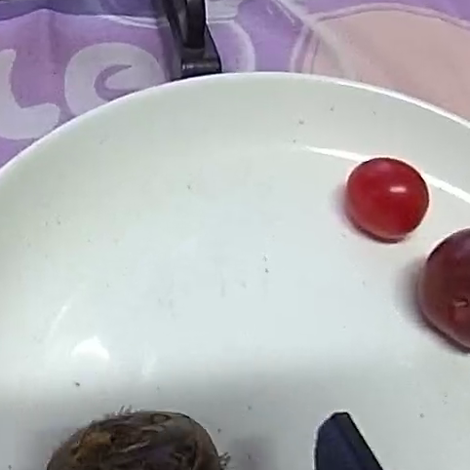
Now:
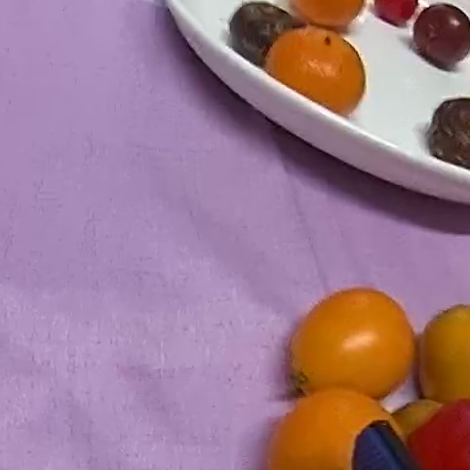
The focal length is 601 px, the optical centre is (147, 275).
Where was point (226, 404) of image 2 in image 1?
out of view
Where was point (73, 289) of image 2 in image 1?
out of view
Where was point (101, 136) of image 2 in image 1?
out of view
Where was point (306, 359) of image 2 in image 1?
out of view
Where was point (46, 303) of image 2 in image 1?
out of view
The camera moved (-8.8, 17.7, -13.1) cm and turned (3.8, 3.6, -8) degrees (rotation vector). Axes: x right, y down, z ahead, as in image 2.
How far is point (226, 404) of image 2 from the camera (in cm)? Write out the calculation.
Match in image 1: out of view, so can't triangulate
Estimated depth ≈ 16.8 cm
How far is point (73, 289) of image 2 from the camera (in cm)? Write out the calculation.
Match in image 1: out of view, so can't triangulate
Estimated depth ≈ 18.2 cm
